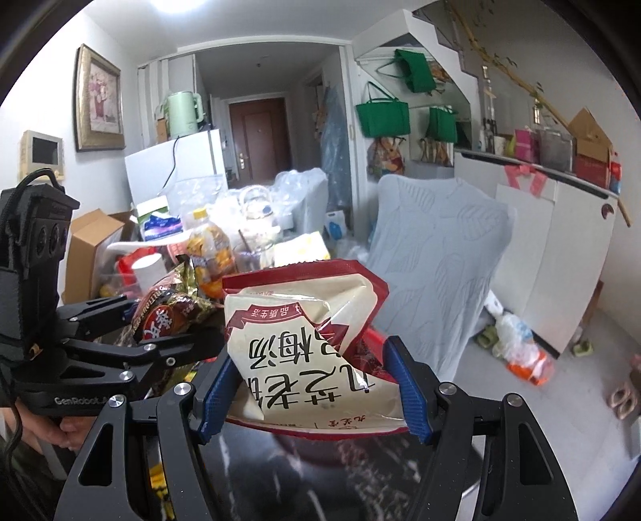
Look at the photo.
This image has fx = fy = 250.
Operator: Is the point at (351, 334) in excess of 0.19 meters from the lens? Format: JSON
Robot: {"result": false}
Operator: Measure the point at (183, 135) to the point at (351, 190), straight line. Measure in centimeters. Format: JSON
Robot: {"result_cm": 155.2}
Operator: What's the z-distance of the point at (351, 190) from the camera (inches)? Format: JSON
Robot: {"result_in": 84.2}
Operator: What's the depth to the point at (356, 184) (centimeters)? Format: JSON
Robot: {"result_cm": 202.2}
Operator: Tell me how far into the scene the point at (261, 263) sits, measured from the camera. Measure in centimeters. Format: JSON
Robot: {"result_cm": 47.0}
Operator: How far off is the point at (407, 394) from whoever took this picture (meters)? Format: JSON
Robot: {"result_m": 0.075}
